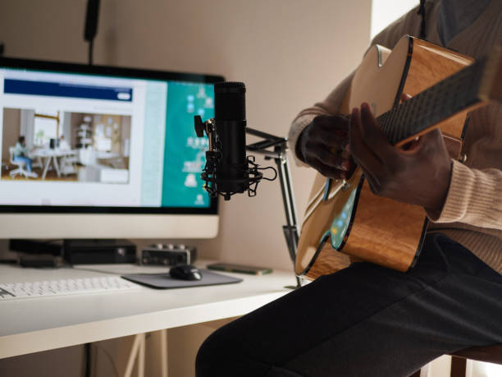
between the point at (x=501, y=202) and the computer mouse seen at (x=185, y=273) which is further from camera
the computer mouse seen at (x=185, y=273)
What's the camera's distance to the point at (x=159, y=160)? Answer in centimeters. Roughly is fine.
187 centimeters
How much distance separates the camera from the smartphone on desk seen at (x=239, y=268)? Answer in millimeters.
1839 millimeters
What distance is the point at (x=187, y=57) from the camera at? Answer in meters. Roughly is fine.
2.10 meters
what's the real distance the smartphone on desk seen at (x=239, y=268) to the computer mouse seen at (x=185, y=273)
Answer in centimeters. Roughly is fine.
23 centimeters
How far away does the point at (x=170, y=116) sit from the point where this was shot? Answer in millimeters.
1875 millimeters
